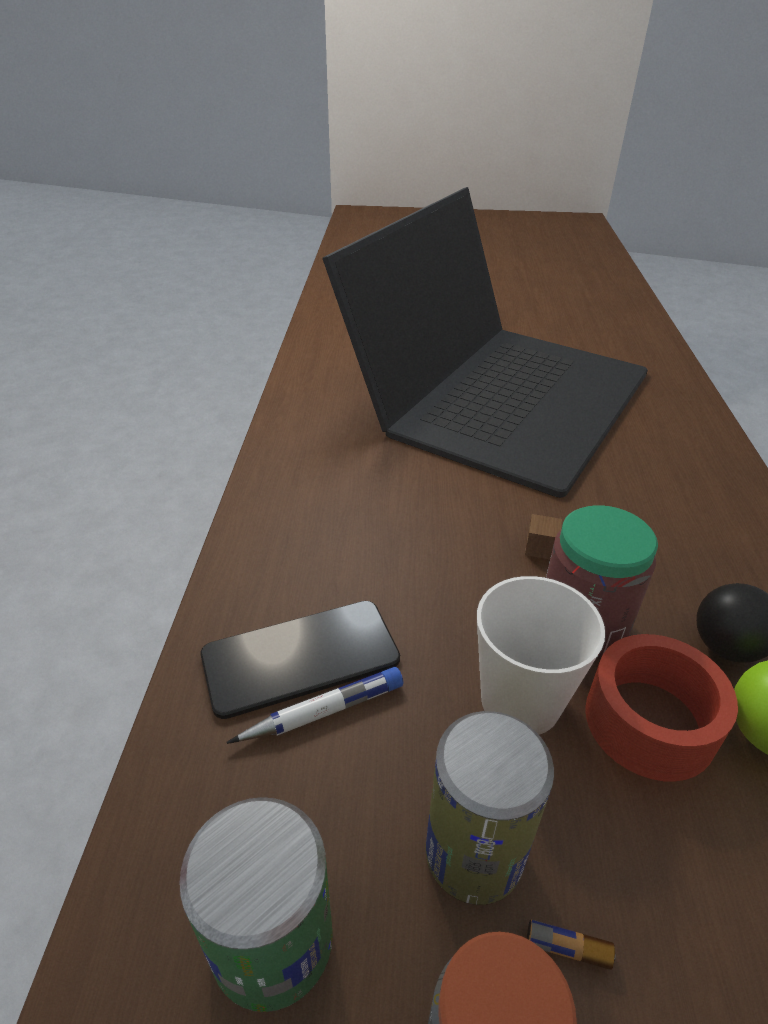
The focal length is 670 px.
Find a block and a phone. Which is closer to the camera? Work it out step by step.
Block: at (542, 536), depth ≈ 66.3 cm
Phone: at (296, 658), depth ≈ 56.9 cm
Comparison: 56.9 < 66.3
Answer: phone
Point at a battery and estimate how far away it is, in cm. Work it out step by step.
Pixel: (572, 944)
Endpoints: (527, 932), (614, 956)
Size in pixels = √((614 - 527)² + (956 - 932)²) = 90 px
Physical size ≈ 5.1 cm
Distance from the camera = focal length · physical size / size in pixels = 670 · 5.1 / 90 = 38.0 cm
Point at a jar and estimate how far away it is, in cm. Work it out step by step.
Pixel: (606, 564)
Endpoints: (550, 561), (643, 596)
Size in pixels = √((643 - 550)² + (596 - 561)²) = 99 px
Physical size ≈ 7.6 cm
Distance from the camera = focal length · physical size / size in pixels = 670 · 7.6 / 99 = 51.4 cm
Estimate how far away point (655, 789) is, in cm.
49.3
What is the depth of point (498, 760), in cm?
37.6
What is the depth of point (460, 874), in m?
0.407
